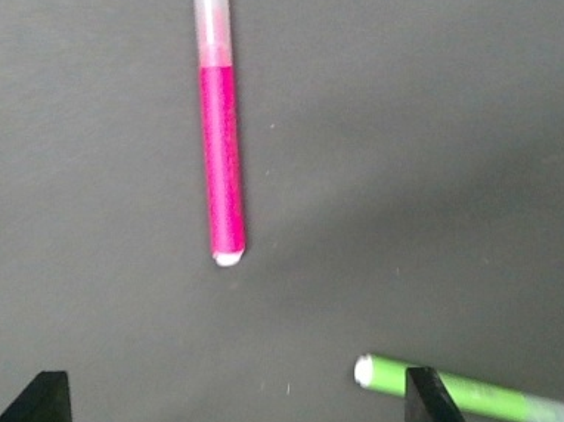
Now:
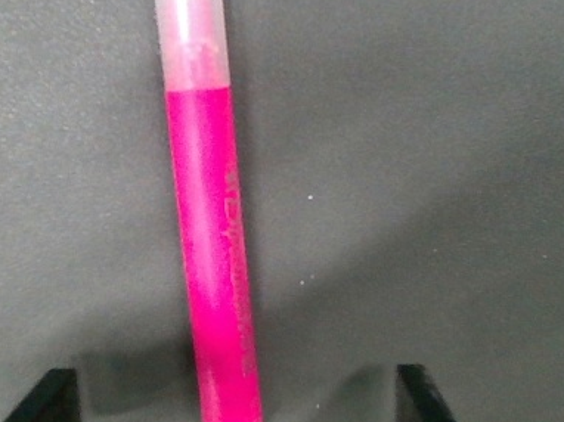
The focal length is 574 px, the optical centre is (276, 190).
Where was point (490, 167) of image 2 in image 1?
[371, 113]
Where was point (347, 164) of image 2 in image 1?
[293, 109]
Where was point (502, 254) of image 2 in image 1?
[378, 162]
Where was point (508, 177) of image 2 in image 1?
[380, 119]
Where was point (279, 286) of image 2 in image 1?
[256, 175]
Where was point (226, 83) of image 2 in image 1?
[230, 64]
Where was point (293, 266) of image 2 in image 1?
[263, 164]
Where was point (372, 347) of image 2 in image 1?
[307, 212]
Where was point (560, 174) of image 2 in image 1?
[409, 119]
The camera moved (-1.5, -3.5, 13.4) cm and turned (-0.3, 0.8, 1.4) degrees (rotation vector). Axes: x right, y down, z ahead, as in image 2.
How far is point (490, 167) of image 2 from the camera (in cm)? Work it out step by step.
Match in image 1: (371, 113)
Lens distortion: small
Without the rotation = (371, 113) rotated by (0.3, -0.8, -1.4) degrees = (361, 108)
Shift in x = 361 − 490 = -129 px
Pixels from centre = 361 − 276 = 85 px
Depth = (focal length × move right − pixels from centre × move ahead) ÷ shift = (574 × (-1.5) − 85 × 13.4) ÷ (-129) = (-861 − 1139) ÷ (-129) = -2000 ÷ (-129) = 15.5 cm
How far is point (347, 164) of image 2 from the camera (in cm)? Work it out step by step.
Match in image 1: (293, 109)
Lens distortion: small
Without the rotation = (293, 109) rotated by (0.3, -0.8, -1.4) degrees = (283, 106)
Shift in x = 283 − 347 = -64 px
Pixels from centre = 283 − 276 = 7 px
Depth = (focal length × move right − pixels from centre × move ahead) ÷ shift = (574 × (-1.5) − 7 × 13.4) ÷ (-64) = (-861 − 93.8) ÷ (-64) = -954.8 ÷ (-64) = 14.9 cm
